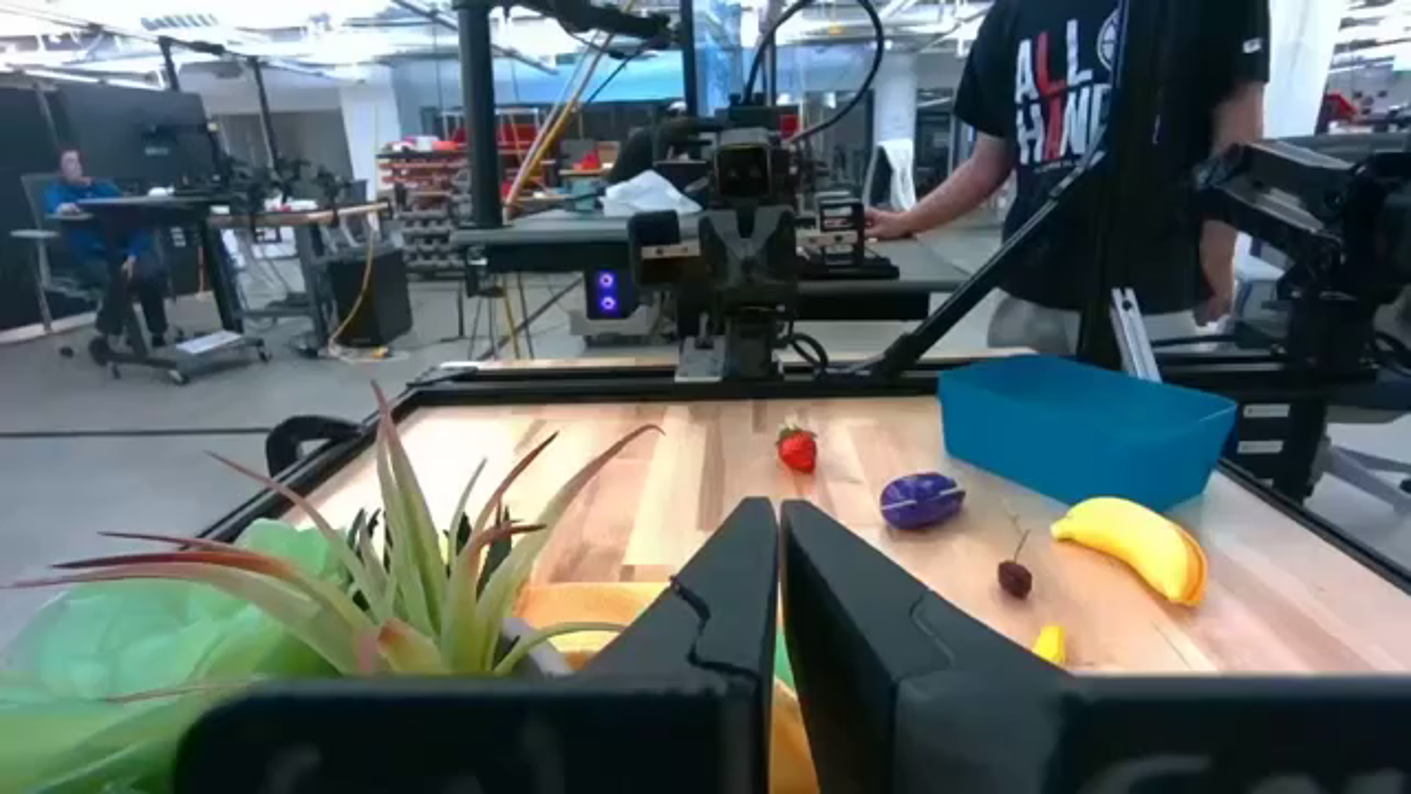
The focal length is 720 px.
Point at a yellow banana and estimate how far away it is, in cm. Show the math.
Position in the image: (1110, 526)
Edge pixels: (1127, 562), (1153, 513)
Size in the image = sqrt((1153 - 1127)^2 + (562 - 513)^2) = 55 px
Real size ≈ 3.6 cm
Depth = focal length * real size / size in the image = 720 * 3.6 / 55 = 47.1 cm
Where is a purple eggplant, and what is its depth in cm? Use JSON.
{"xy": [922, 497], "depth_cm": 52.9}
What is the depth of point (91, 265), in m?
3.441
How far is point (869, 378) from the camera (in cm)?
81.6
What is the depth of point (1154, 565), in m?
0.444
